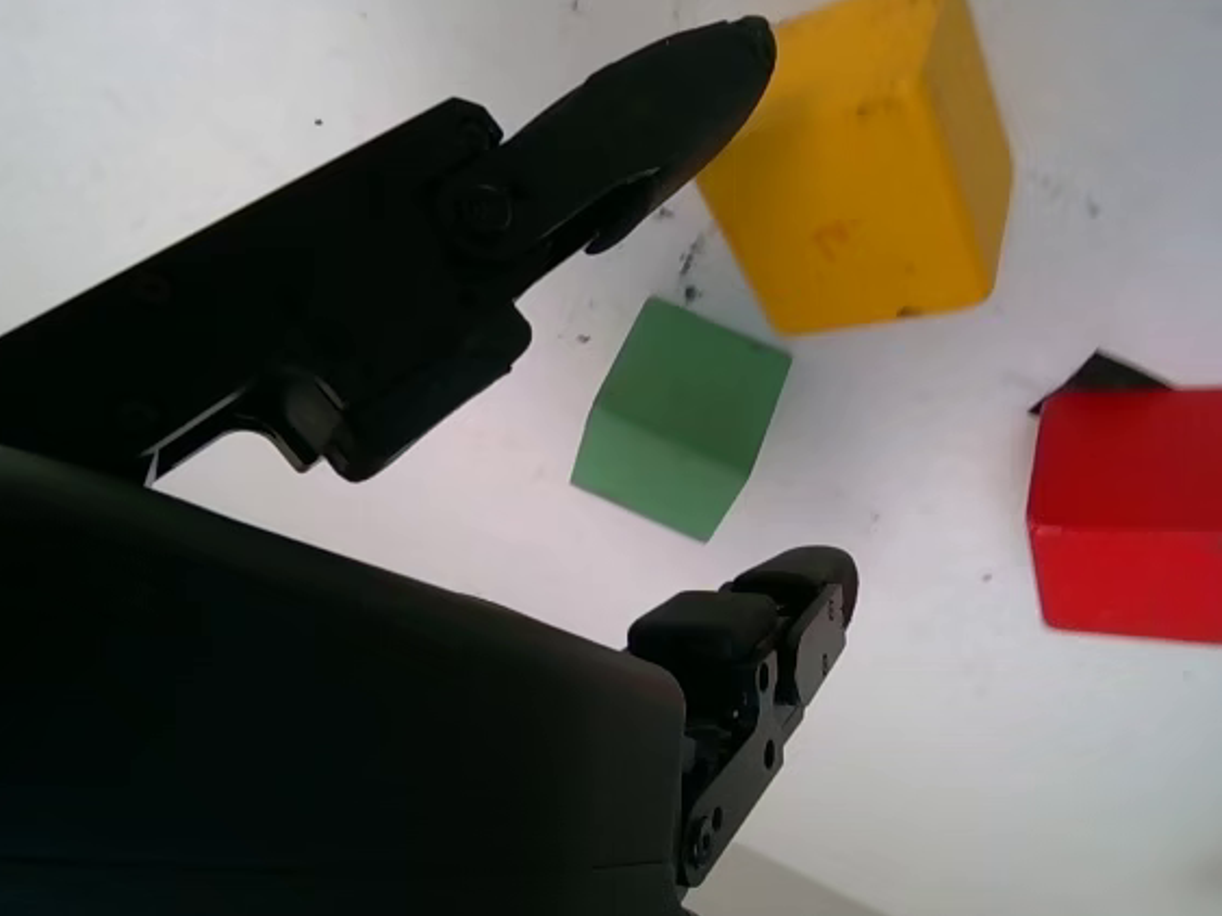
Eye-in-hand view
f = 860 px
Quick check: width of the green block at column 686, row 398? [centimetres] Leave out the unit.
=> 4.7
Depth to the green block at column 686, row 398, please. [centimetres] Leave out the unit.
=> 24.7
